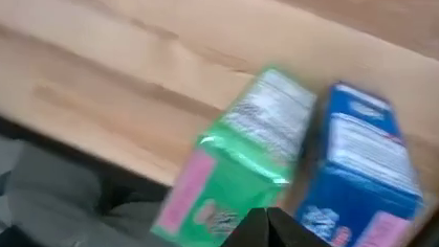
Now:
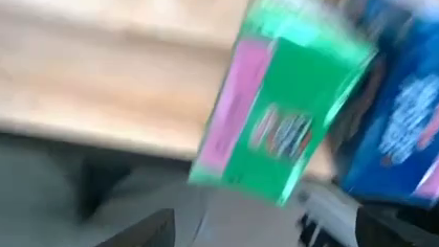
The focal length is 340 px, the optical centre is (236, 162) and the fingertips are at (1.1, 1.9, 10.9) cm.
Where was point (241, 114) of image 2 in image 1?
[189, 199]
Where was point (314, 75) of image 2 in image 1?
[243, 187]
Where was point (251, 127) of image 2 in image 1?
[196, 210]
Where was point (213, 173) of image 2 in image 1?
[169, 231]
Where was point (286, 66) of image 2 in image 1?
[224, 176]
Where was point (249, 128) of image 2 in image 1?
[195, 210]
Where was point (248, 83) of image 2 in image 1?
[196, 180]
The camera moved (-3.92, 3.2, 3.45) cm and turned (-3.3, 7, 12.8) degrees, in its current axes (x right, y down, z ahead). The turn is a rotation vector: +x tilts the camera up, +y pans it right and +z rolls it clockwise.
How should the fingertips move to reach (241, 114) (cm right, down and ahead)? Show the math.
Same point in image 1: (189, 199)
Lens distortion: small
With the camera's turn undone = (189, 199) rotated by (3.3, -7, -12.8) degrees = (154, 194)
Parallax in x = 154 - 241 = -87 px
Pixels from centre = 154 - 236 = -82 px
Depth = (focal length * move right - pixels from centre * move ahead) / parallax = (340 * (-3.92) - (-82) * 3.45) / (-87) = (-1332.8 - (-282.9)) / (-87) = -1049.9 / (-87) = 12.1 cm
Right of the camera = (x - centre x) * depth / focal length = (241 - 236) * 12.1 / 340 = 0.2 cm
Down from the camera = (y - centre y) * depth / focal length = (114 - 162) * 12.1 / 340 = -1.7 cm
Offset = (right, down, depth) - fingertips = (0.2, -1.7, 12.1) - (1.1, 1.9, 10.9) = (-0.9, -3.6, 1.2) cm
Between the fingers? no
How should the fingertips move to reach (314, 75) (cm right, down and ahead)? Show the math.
Same point in image 1: (243, 187)
Lens distortion: small
With the camera's turn undone = (243, 187) rotated by (3.3, -7, -12.8) degrees = (205, 170)
Parallax in x = 205 - 314 = -109 px
Pixels from centre = 205 - 236 = -31 px
Depth = (focal length * move right - pixels from centre * move ahead) / parallax = (340 * (-3.92) - (-31) * 3.45) / (-109) = (-1332.8 - (-106.95)) / (-109) = -1225.85 / (-109) = 11.2 cm
Right of the camera = (x - centre x) * depth / focal length = (314 - 236) * 11.2 / 340 = 2.6 cm
Down from the camera = (y - centre y) * depth / focal length = (75 - 162) * 11.2 / 340 = -2.9 cm
Offset = (right, down, depth) - fingertips = (2.6, -2.9, 11.2) - (1.1, 1.9, 10.9) = (1.5, -4.8, 0.3) cm
Between the fingers? no
